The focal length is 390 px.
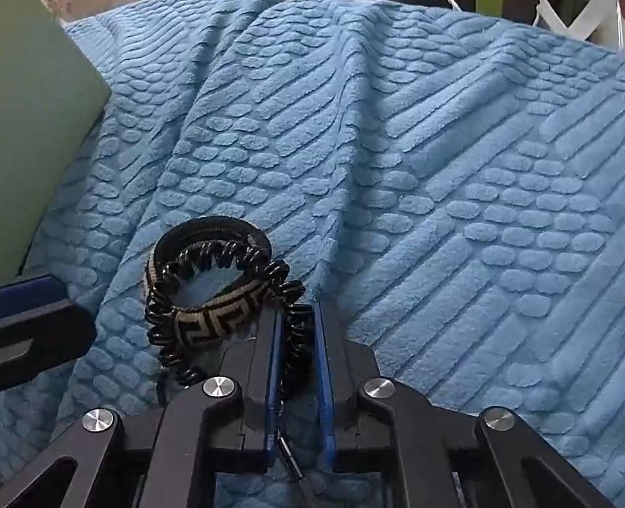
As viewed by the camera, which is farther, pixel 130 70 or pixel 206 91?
pixel 130 70

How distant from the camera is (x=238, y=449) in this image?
69 mm

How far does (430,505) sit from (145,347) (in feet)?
0.392

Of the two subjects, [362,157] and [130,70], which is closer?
[362,157]

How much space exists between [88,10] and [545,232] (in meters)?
0.644

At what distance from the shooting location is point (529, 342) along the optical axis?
4.58 inches

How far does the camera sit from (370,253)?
0.456 feet

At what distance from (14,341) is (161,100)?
0.157 meters

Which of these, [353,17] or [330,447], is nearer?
[330,447]

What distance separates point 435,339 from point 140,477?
9.7cm

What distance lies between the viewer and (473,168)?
14.3cm

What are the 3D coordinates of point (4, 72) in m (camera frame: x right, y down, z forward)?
(-0.154, -0.086, 0.133)

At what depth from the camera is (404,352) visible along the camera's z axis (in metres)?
0.124

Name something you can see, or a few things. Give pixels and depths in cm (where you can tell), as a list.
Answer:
- textured blue blanket [519,200]: 13.5 cm
- black coiled bracelet [226,264]
- beige-and-black patterned bangle [204,321]
- thin metal pendant [312,499]: 10.9 cm

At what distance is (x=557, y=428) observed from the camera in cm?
10.2

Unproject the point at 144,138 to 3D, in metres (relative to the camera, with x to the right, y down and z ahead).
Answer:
(-0.087, -0.059, 0.183)

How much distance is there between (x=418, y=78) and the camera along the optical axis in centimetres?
16.6

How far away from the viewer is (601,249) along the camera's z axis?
12.1 centimetres
